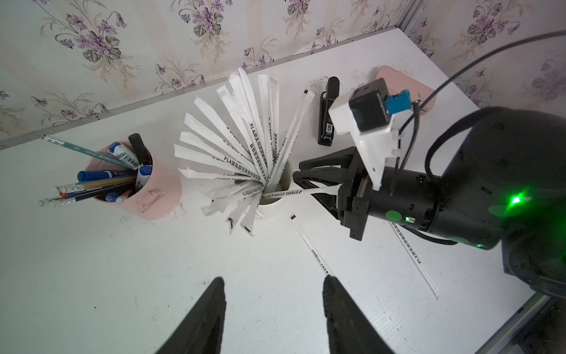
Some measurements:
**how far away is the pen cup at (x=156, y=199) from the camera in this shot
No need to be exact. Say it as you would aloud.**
thirty-two centimetres

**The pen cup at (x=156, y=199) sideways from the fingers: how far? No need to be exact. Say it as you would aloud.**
left twenty centimetres

